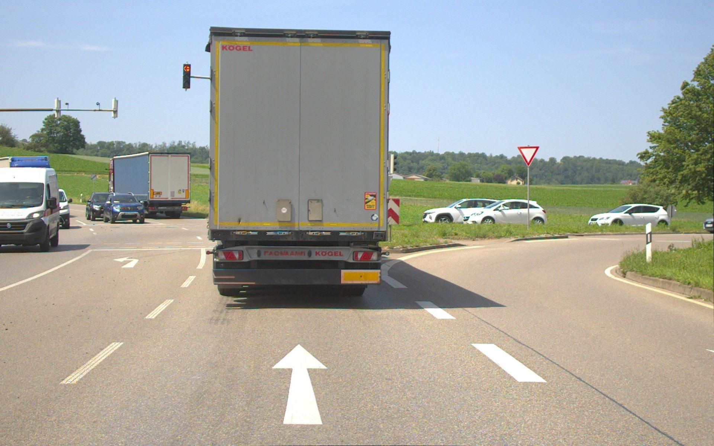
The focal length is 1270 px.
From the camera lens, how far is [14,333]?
1461cm

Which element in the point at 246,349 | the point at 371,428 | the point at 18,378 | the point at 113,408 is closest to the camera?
the point at 371,428

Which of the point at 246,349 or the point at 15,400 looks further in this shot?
the point at 246,349

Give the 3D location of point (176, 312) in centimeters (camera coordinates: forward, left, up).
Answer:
(1763, 246, -129)

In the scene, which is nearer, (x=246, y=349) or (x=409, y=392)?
(x=409, y=392)

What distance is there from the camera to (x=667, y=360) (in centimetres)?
1284

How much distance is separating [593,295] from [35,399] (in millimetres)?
13405

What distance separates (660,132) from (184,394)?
70422mm

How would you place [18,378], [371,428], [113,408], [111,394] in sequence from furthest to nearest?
[18,378]
[111,394]
[113,408]
[371,428]

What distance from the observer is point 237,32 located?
57.3ft

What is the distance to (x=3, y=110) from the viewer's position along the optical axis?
59485 millimetres

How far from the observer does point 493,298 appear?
20.7m

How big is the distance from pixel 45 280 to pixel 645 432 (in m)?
17.4

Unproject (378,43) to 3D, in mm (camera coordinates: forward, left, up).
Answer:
(17631, -324, 2411)

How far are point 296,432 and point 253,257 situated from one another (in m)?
9.31

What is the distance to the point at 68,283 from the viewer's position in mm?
23190

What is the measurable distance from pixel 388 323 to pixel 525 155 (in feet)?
103

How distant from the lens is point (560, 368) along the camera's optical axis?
1202 cm

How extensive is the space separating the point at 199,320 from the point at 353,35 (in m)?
4.43

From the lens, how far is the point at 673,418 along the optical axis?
941 centimetres

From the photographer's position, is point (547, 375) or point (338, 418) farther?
point (547, 375)

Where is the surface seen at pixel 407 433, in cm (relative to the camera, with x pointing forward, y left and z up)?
(852, -35, -143)

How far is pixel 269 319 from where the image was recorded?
16.8 m
